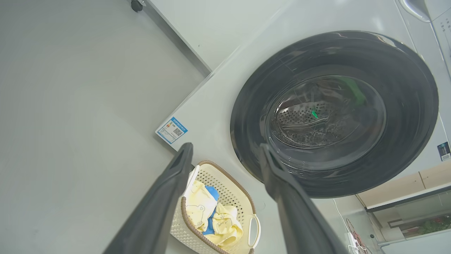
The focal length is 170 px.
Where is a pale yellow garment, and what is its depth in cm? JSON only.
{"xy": [227, 228], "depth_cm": 55.3}
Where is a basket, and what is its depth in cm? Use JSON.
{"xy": [209, 174], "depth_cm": 60.9}
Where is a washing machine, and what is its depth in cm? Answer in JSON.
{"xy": [329, 90], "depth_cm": 45.1}
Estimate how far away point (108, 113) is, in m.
0.56
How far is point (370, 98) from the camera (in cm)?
42.2
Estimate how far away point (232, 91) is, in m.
0.47
